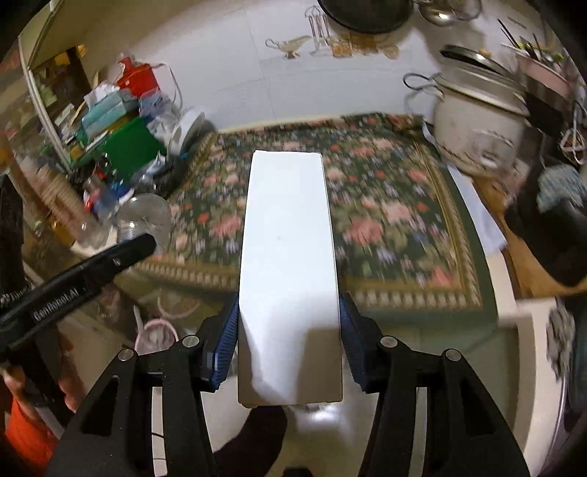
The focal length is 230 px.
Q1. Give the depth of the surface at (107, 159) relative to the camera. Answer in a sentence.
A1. The depth at the surface at (107, 159) is 476 millimetres.

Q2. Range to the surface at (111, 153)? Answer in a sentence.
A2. Along the camera's viewing axis, the surface at (111, 153) is 478 millimetres out.

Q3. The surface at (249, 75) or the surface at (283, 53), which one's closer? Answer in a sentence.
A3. Of the surface at (249, 75) and the surface at (283, 53), the one nearer the lens is the surface at (283, 53).

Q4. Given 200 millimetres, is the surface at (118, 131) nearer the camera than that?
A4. No.

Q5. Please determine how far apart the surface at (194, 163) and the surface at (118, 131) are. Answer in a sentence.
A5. From the surface at (194, 163) to the surface at (118, 131) it is 282 millimetres.

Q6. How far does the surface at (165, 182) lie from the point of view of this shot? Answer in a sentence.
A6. The camera is separated from the surface at (165, 182) by 554 millimetres.

